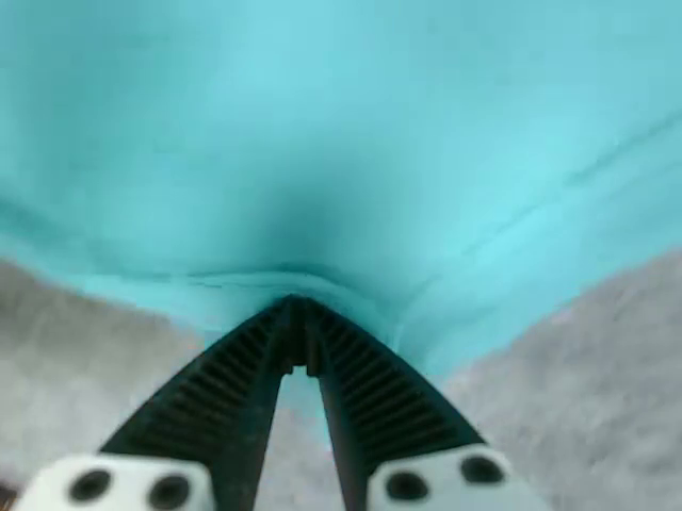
> I'd like the distance from the camera to the point at 520,296.
144 mm from the camera.
> At what distance from the camera does the point at 362,365 appear?
The camera is 105 mm from the point at 362,365.
> Tell me how far into the scene the point at 221,234 sits, measured from the camera.
Roughly 143 mm from the viewpoint.
> Give me the range from the camera to the point at 122,322.
Around 174 mm.
> Give me the range from the camera to the point at 81,234.
The point at 81,234 sits about 148 mm away.
> Estimate the camera's range to the point at 324,18.
Around 109 mm.
> camera to the point at 88,241 distance pls
The camera is 149 mm from the point at 88,241.
